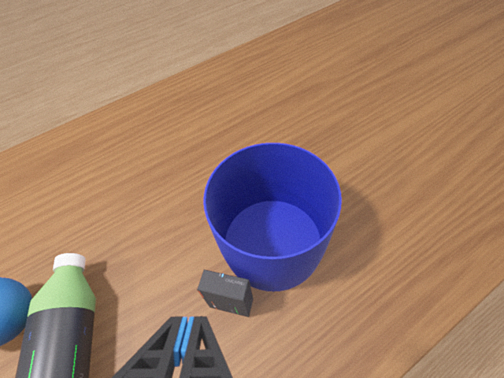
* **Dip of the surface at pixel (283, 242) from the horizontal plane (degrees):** 0
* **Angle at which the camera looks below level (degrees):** 56
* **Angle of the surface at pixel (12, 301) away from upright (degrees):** 26
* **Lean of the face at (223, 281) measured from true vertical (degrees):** 90
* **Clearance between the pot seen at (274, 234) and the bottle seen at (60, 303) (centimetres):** 14.0
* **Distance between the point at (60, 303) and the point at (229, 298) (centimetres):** 16.5
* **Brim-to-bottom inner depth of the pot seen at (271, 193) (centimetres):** 10.6
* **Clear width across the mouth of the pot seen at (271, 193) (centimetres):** 12.3
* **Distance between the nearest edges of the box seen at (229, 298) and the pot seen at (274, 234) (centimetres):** 0.8
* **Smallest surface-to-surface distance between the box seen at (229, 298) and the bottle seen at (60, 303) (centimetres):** 11.6
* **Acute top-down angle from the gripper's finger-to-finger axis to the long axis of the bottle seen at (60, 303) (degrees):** 80
